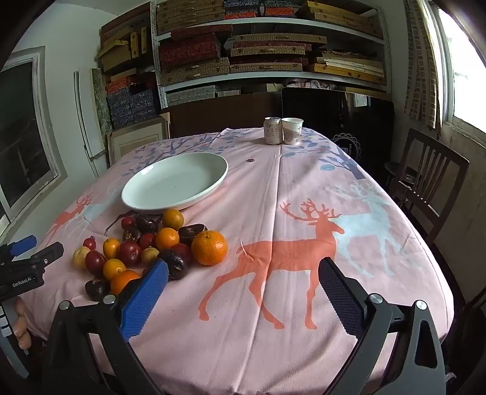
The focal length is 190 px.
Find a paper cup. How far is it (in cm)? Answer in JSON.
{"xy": [291, 125], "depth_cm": 55.1}
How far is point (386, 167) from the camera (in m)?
1.080
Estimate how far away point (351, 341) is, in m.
0.126
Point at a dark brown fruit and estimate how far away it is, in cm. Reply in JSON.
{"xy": [188, 233], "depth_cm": 26.4}
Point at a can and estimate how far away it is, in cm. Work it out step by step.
Position in the image: (272, 125)
Edge pixels: (263, 131), (282, 130)
Size in the image = √((282 − 263)² + (131 − 130)²) = 19 px
Actual size ≈ 6.2 cm
Depth = focal length × actual size ÷ size in the image = 190 × 6.2 ÷ 19 = 62.0 cm
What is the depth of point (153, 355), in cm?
12.8
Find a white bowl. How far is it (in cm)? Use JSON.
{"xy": [178, 181], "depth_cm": 43.2}
